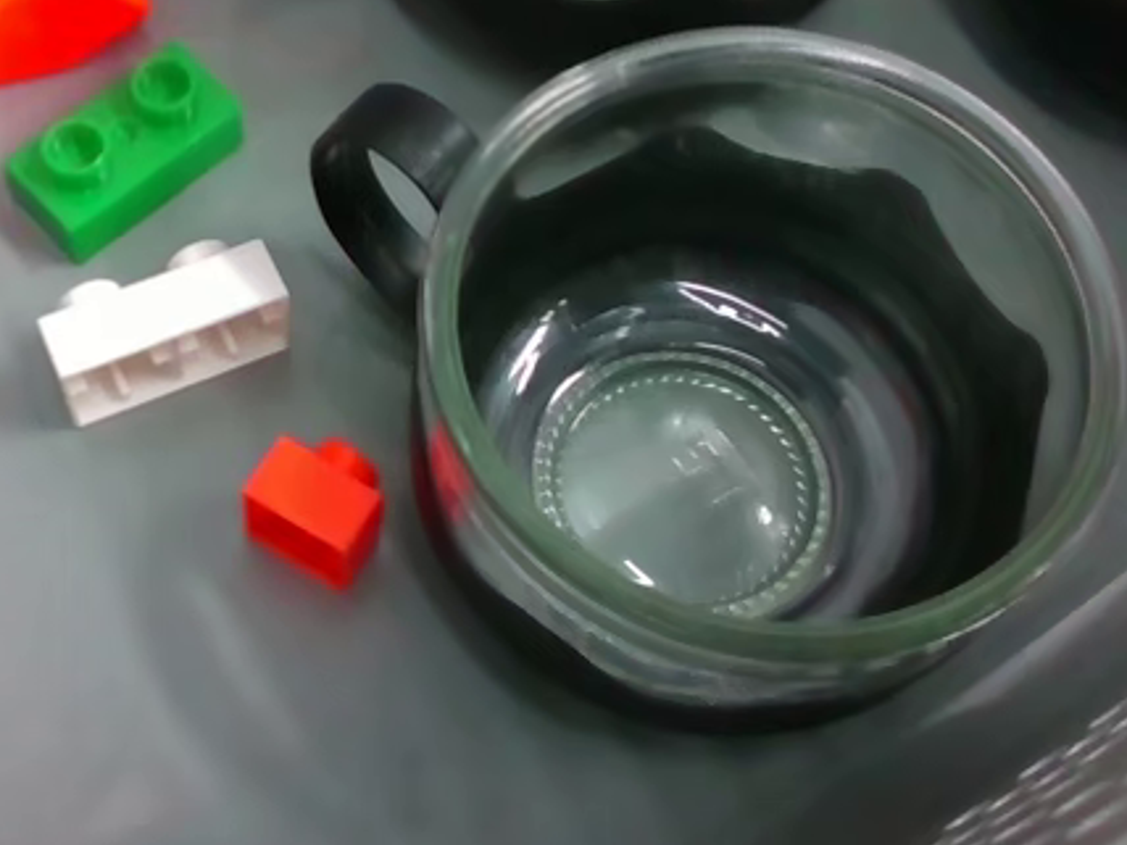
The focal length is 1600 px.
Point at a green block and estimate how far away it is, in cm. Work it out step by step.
Location: (127, 151)
Endpoints: (34, 218), (217, 85)
Apparent size = sqrt((217 - 34)^2 + (218 - 85)^2) = 226 px
True size: about 3.2 cm
Distance = focal length * true size / apparent size = 1600 * 3.2 / 226 = 22.7 cm
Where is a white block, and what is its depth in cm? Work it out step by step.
Location: (127, 343)
Endpoints: (56, 365), (280, 280)
Apparent size = sqrt((280 - 56)^2 + (365 - 280)^2) = 240 px
True size: about 3.2 cm
Distance = focal length * true size / apparent size = 1600 * 3.2 / 240 = 21.3 cm
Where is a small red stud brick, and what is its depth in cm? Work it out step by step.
Location: (309, 501)
Endpoints: (260, 467), (374, 538)
Apparent size = sqrt((374 - 260)^2 + (538 - 467)^2) = 134 px
True size: about 1.7 cm
Distance = focal length * true size / apparent size = 1600 * 1.7 / 134 = 20.3 cm
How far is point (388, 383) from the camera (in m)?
0.22
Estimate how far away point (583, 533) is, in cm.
21.2
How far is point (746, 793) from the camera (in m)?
0.20
